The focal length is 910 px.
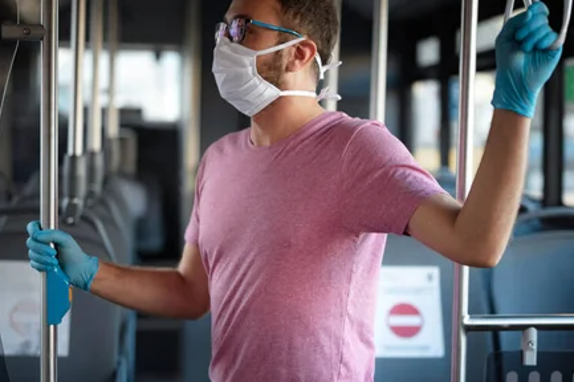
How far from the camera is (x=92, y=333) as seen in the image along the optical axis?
313 centimetres

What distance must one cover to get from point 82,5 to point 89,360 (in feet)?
3.95

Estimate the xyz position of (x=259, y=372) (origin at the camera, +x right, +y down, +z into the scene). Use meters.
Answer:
(-0.05, 0.35, 1.77)

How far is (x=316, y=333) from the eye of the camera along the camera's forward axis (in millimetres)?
1722

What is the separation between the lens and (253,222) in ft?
5.79

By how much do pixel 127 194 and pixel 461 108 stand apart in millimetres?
2065

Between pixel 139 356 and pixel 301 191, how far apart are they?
231 centimetres

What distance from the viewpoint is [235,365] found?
180cm

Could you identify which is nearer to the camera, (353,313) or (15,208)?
(353,313)

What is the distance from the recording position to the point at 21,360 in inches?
108

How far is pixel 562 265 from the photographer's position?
3390mm

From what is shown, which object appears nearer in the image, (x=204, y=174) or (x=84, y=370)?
(x=204, y=174)

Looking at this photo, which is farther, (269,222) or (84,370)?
(84,370)

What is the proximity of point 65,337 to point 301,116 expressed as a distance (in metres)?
1.61

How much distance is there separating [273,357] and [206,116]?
2.00 metres

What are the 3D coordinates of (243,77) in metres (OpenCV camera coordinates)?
(-0.09, -0.23, 1.87)

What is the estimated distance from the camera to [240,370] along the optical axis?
179 centimetres

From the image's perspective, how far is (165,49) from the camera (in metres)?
3.60

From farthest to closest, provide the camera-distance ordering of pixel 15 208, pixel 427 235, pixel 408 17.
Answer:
1. pixel 408 17
2. pixel 15 208
3. pixel 427 235

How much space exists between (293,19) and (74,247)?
658 millimetres

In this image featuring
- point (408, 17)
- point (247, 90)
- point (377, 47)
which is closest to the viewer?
point (247, 90)

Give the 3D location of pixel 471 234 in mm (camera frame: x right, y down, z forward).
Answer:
(293, 68, 1445)

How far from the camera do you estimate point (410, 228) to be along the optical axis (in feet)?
5.06
